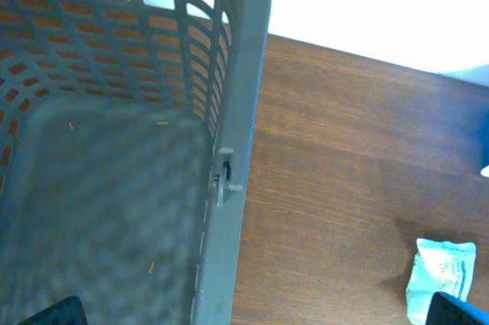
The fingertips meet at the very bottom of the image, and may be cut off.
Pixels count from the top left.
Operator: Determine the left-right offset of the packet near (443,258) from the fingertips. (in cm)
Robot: right: 23.5
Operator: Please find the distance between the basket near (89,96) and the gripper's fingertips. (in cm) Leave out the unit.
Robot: 43.3
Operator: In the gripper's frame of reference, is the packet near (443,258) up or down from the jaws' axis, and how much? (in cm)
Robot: down: 19.7
